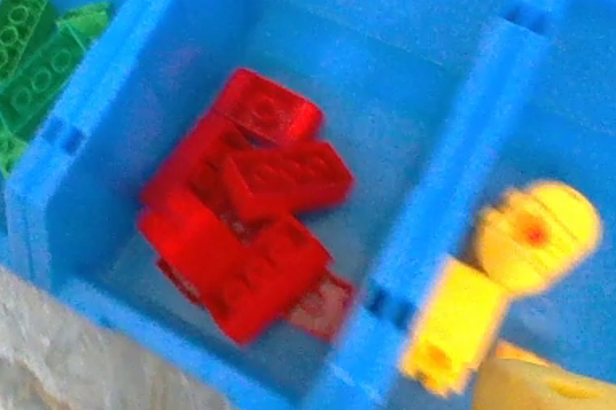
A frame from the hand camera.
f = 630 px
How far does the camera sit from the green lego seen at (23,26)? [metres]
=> Depth: 0.401m.
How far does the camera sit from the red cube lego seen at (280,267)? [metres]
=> Depth: 0.308m.
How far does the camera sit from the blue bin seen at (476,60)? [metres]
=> Depth: 0.260m.
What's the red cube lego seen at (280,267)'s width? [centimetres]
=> That'd be about 3.5cm.
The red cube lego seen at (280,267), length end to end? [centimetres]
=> It comes to about 6.3cm.
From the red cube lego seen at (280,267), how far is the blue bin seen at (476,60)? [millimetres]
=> It's about 131mm.
